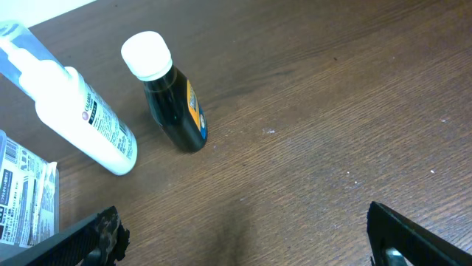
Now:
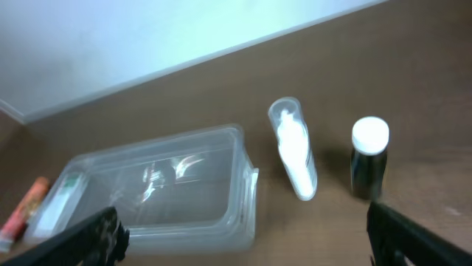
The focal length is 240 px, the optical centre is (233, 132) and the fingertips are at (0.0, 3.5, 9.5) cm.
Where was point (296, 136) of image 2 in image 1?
[52, 80]
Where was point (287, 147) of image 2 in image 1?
[45, 105]
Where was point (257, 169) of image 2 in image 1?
[53, 163]
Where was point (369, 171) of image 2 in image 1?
[166, 102]
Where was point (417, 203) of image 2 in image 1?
[239, 134]
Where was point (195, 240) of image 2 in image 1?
out of view
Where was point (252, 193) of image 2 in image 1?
[45, 189]
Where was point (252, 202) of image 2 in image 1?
[46, 201]
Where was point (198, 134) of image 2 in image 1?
out of view
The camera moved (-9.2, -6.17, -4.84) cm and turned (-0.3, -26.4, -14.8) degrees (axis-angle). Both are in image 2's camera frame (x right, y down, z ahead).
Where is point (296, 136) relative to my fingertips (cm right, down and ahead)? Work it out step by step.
Match in image 1: (52, 80)
Lens distortion: small
With the camera's turn undone = (52, 80) rotated by (0.3, 26.4, 14.8) degrees = (202, 64)
Disparity in x = 202 - 296 = -94 px
Pixels from centre = 202 - 233 = -31 px
Depth = (focal length · move right - pixels from centre · move ahead) / disparity = (240 · (-9.2) - (-31) · (-4.84)) / (-94) = (-2208 - 150.04) / (-94) = -2358.04 / (-94) = 25.1 cm
Right of the camera = (x - centre x) · depth / focal length = (296 - 233) · 25.1 / 240 = 6.6 cm
Down from the camera = (y - centre y) · depth / focal length = (136 - 132) · 25.1 / 240 = 0.4 cm
From the fingertips = (right, down, depth) - fingertips = (6.6, 0.4, 25.1) - (0.0, 3.5, 9.5) = (6.6, -3.1, 15.6) cm
If I closed now, would that point be between the fingertips? no
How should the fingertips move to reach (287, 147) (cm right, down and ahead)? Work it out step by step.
Match in image 1: (45, 105)
Lens distortion: small
With the camera's turn undone = (45, 105) rotated by (0.3, 26.4, 14.8) degrees = (192, 83)
Disparity in x = 192 - 287 = -95 px
Pixels from centre = 192 - 233 = -41 px
Depth = (focal length · move right - pixels from centre · move ahead) / disparity = (240 · (-9.2) - (-41) · (-4.84)) / (-95) = (-2208 - 198.44) / (-95) = -2406.44 / (-95) = 25.3 cm
Right of the camera = (x - centre x) · depth / focal length = (287 - 233) · 25.3 / 240 = 5.7 cm
Down from the camera = (y - centre y) · depth / focal length = (147 - 132) · 25.3 / 240 = 1.6 cm
From the fingertips = (right, down, depth) - fingertips = (5.7, 1.6, 25.3) - (0.0, 3.5, 9.5) = (5.7, -1.9, 15.8) cm
If I closed now, would that point be between the fingertips? no
